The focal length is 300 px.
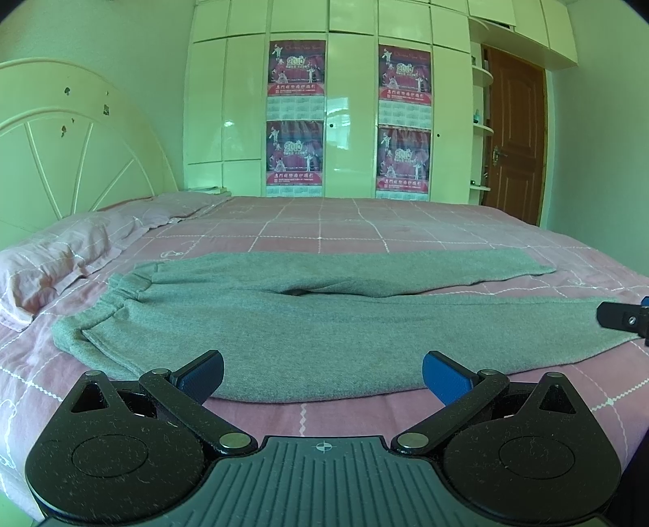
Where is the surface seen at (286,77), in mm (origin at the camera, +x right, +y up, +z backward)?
(-250, 1343, -1667)

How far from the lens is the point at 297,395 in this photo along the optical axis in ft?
0.774

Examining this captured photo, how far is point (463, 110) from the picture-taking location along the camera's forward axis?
1.770 metres

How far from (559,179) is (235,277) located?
322.9 centimetres

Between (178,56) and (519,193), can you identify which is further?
(519,193)

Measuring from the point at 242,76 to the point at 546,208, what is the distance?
3048 millimetres

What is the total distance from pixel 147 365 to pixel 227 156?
192.0cm

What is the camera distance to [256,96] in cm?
170.8

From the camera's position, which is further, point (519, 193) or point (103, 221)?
point (519, 193)

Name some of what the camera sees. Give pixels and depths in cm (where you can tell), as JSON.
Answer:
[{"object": "pink pillow", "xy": [61, 259]}, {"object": "pink checked bed", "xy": [365, 227], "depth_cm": 82.3}, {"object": "brown door", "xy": [515, 138], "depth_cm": 219.7}, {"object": "cream headboard", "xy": [69, 142]}]

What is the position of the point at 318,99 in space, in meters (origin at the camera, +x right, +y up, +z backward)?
(-0.037, 1.193, -1.745)

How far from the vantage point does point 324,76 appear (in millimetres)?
1679

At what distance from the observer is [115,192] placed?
1067mm

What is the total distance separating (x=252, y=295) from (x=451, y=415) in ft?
1.135

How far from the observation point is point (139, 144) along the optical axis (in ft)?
3.953

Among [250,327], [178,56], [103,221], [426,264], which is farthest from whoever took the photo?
[178,56]

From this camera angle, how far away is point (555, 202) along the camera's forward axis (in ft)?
7.783

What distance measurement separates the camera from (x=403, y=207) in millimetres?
1286
